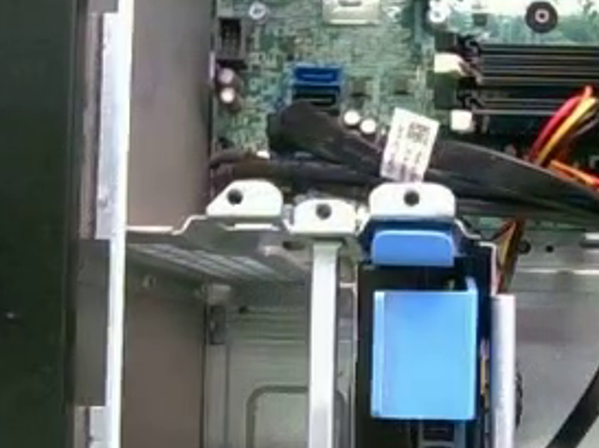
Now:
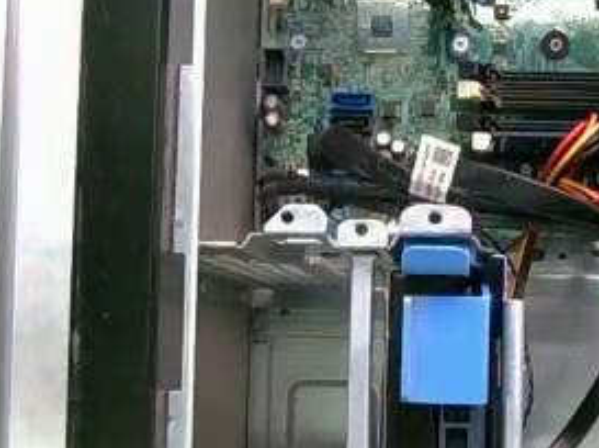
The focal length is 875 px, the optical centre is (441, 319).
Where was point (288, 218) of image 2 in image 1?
[235, 199]
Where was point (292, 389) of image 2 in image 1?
[253, 396]
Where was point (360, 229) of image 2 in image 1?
[322, 211]
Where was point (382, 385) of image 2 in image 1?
[350, 392]
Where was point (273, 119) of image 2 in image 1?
[228, 96]
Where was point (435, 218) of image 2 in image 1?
[411, 198]
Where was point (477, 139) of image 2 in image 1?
[456, 118]
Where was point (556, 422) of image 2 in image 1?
[544, 431]
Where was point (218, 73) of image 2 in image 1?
[162, 37]
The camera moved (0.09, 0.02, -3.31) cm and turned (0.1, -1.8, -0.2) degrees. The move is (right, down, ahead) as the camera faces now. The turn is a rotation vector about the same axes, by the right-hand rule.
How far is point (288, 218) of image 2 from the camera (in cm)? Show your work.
In image 1: (235, 199)
Lens distortion: small
With the camera's turn undone = (235, 199) rotated by (-0.1, 1.8, 0.2) degrees = (264, 201)
Shift in x = 264 − 288 = -24 px
Pixels from centre = 264 − 441 = -177 px
Depth = (focal length × move right − pixels from centre × move ahead) / shift = (875 × 0.09 − (-177) × (-3.31)) / (-24) = (78.75 − 585.87) / (-24) = -507.12 / (-24) = 21.1 cm
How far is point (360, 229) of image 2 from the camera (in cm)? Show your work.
In image 1: (322, 211)
Lens distortion: small
With the camera's turn undone = (322, 211) rotated by (-0.1, 1.8, 0.2) degrees = (350, 213)
Shift in y = 213 − 229 = -16 px
Pixels from centre = 213 − 319 = -106 px
Depth = (focal length × move down − pixels from centre × move ahead) / shift = (875 × 0.02 − (-106) × (-3.31)) / (-16) = (17.5 − 350.86) / (-16) = -333.36 / (-16) = 20.8 cm
